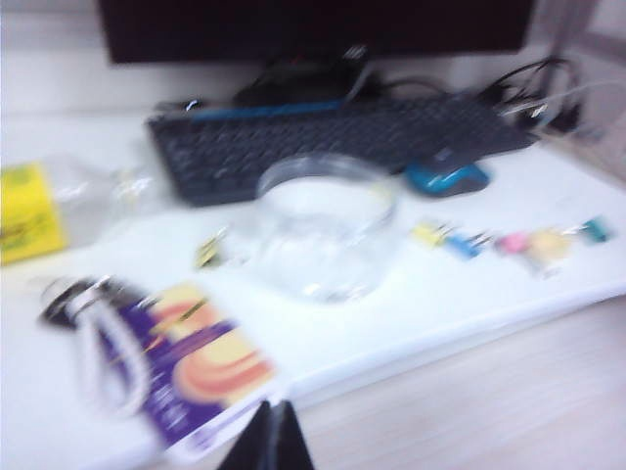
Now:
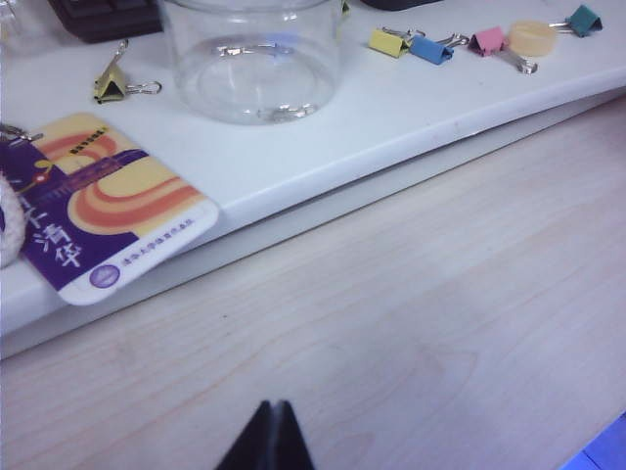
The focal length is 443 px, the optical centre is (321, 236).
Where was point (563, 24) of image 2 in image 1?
[576, 232]
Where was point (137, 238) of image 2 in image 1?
[227, 407]
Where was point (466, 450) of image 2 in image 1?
out of view
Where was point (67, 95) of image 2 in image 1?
[176, 258]
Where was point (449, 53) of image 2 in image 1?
[476, 253]
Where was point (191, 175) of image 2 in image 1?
[267, 347]
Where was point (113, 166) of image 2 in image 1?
[211, 336]
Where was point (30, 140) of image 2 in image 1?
[151, 304]
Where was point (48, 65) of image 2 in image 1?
[161, 226]
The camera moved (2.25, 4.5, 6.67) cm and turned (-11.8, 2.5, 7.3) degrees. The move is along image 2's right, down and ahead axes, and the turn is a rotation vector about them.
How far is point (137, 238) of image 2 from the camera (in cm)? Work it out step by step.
Same point in image 1: (227, 407)
Lens distortion: small
With the camera's turn undone = (227, 407) rotated by (11.8, -2.5, -7.3) degrees = (228, 321)
Parallax in x = 228 − 137 = 91 px
Pixels from centre = 228 − 321 = -93 px
Depth = (focal length × move right − pixels from centre × move ahead) ÷ parallax = (443 × 2.25 − (-93) × 6.67) ÷ 91 = (996.75 − (-620.31)) ÷ 91 = 1617.06 ÷ 91 = 17.8 cm
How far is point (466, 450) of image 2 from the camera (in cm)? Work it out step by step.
Same point in image 1: out of view, so can't triangulate
Depth ≈ 18.7 cm
